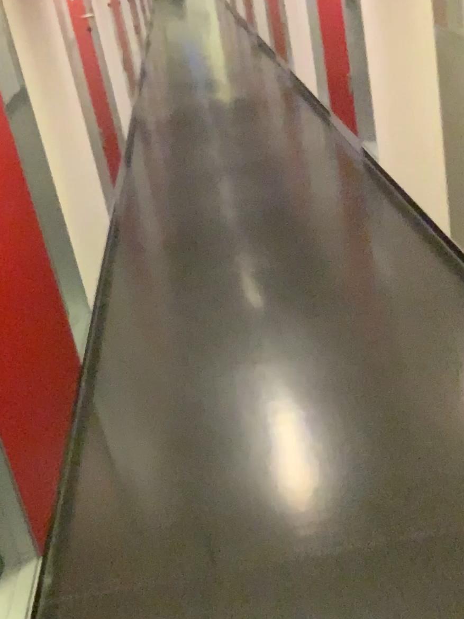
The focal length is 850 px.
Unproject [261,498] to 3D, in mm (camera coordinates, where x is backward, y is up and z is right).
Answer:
(-2304, -509, 80)

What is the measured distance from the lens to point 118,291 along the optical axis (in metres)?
3.84

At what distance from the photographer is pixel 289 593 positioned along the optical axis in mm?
1964

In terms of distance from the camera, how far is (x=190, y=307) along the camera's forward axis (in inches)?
139

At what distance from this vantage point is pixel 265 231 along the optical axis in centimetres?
423

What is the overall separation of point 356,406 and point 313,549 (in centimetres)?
65

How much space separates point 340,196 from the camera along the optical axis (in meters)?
4.57

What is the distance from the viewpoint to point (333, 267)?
12.0ft

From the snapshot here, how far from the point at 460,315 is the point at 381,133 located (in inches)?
55.3

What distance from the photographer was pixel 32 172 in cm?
307

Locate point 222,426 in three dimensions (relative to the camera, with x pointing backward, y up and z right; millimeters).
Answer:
(-2669, -367, -31)

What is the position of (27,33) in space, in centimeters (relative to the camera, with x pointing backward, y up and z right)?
(-351, 115, -85)

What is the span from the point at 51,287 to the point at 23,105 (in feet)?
2.32

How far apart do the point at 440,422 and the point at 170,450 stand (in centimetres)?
80

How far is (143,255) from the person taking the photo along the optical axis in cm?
422

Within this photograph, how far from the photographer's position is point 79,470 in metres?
2.58

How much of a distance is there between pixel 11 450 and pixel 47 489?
0.26m
